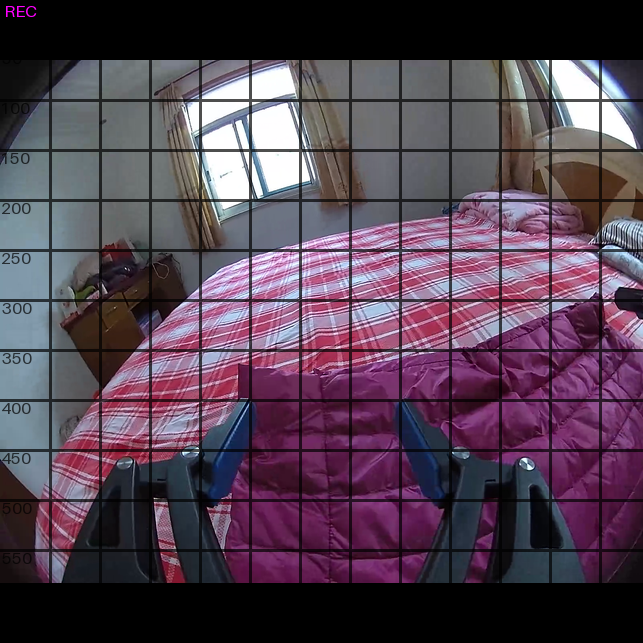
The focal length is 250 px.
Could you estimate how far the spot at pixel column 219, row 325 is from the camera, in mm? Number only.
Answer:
562
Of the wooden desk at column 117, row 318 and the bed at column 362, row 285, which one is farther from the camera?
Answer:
wooden desk
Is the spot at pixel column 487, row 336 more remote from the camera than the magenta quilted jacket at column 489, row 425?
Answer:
yes
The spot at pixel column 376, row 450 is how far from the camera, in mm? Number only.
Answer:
192
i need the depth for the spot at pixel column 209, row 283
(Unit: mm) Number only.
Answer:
1061
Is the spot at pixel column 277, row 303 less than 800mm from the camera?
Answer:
yes
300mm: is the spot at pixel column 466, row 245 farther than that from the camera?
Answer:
yes
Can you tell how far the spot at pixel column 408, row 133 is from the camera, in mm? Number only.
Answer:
1475
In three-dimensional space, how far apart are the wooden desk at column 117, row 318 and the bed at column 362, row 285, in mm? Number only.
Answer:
1673
